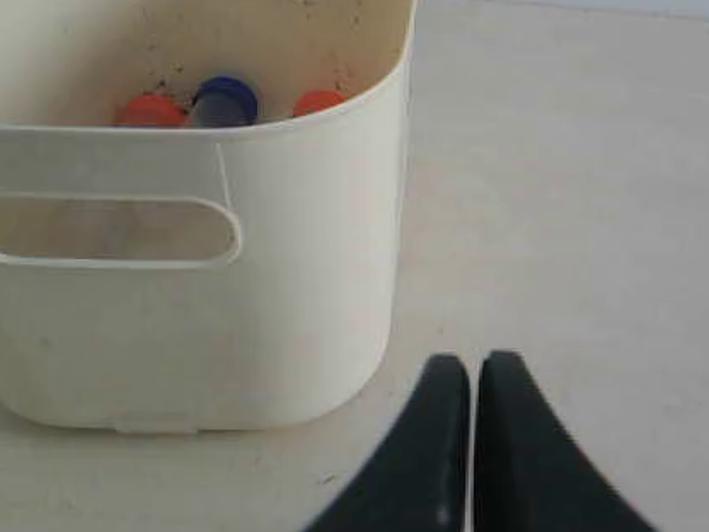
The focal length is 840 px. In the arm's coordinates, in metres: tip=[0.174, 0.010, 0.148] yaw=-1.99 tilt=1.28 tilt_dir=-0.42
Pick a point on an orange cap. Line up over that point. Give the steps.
Orange cap: at (152, 111)
Spot straight below the gripper: below the image
Error right in the image ~ -0.175 m
Error up in the image ~ 0.316 m
Image right, in the arm's axes = (cos(yaw), sin(yaw)) = (cos(-1.99), sin(-1.99)) = (-0.407, -0.913)
Image up, in the arm's axes = (-sin(yaw), cos(yaw)) = (0.913, -0.407)
Move = error right * image right + error up * image up = -0.175 * (-0.407, -0.913) + 0.316 * (0.913, -0.407) = (0.360, 0.031) m
Target = tip + move = (0.174, 0.010) + (0.360, 0.031) = (0.534, 0.041) m
Distance to move = sqrt(0.360**2 + 0.031**2) = 0.361 m
Lined up already (within 0.02 m)? 0.361 >= 0.02, so no
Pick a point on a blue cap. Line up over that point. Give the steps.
Blue cap: at (229, 89)
Spot straight below the gripper: below the image
Error right in the image ~ -0.136 m
Error up in the image ~ 0.333 m
Image right, in the arm's axes = (cos(yaw), sin(yaw)) = (cos(-1.99), sin(-1.99)) = (-0.407, -0.913)
Image up, in the arm's axes = (-sin(yaw), cos(yaw)) = (0.913, -0.407)
Move = error right * image right + error up * image up = -0.136 * (-0.407, -0.913) + 0.333 * (0.913, -0.407) = (0.359, -0.011) m
Target = tip + move = (0.174, 0.010) + (0.359, -0.011) = (0.533, -0.001) m
Distance to move = sqrt(0.359**2 + (-0.011)**2) = 0.359 m
Lined up already (within 0.02 m)? 0.359 >= 0.02, so no
